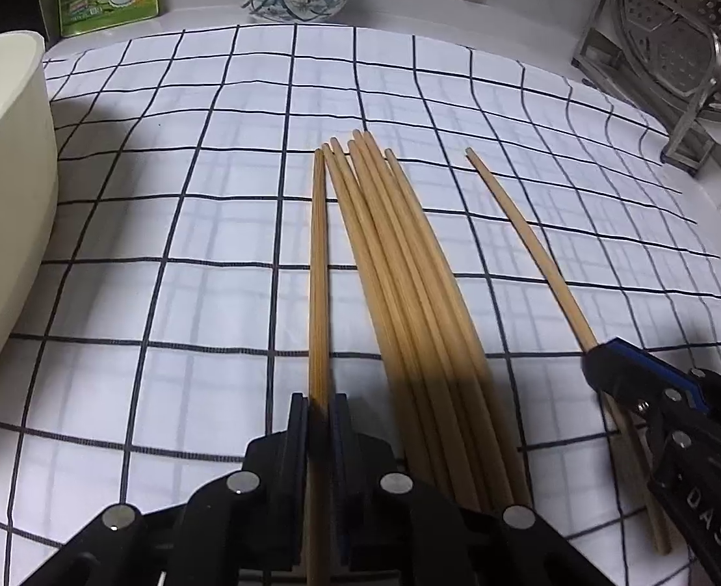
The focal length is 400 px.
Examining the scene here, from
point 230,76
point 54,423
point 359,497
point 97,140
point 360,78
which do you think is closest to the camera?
point 359,497

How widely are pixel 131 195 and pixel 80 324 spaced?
0.07 meters

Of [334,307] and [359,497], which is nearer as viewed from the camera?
[359,497]

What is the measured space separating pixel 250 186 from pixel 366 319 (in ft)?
0.29

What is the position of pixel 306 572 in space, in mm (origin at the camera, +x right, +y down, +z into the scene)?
(-14, 85, 99)

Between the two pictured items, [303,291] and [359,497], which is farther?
[303,291]

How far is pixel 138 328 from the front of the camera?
0.13 metres

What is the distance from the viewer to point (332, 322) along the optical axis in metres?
0.15

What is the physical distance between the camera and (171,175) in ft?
0.59

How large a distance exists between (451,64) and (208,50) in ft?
0.63

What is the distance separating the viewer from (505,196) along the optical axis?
21.4 centimetres

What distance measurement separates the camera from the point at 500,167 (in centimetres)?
23.1

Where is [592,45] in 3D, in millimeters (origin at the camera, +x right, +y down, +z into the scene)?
(336, -345, 408)

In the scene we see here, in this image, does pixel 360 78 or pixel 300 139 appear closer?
pixel 300 139

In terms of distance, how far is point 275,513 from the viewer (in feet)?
0.22

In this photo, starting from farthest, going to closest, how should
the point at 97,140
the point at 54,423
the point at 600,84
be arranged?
the point at 600,84 > the point at 97,140 > the point at 54,423

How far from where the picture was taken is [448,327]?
0.499 ft

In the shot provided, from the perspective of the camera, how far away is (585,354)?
161mm

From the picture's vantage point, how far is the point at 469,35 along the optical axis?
0.40 metres

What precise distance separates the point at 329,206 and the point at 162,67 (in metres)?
0.19

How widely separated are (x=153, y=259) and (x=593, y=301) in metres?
0.21

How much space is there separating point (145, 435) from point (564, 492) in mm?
155

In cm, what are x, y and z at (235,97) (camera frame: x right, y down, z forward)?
(-7.8, -12.8, 22.7)
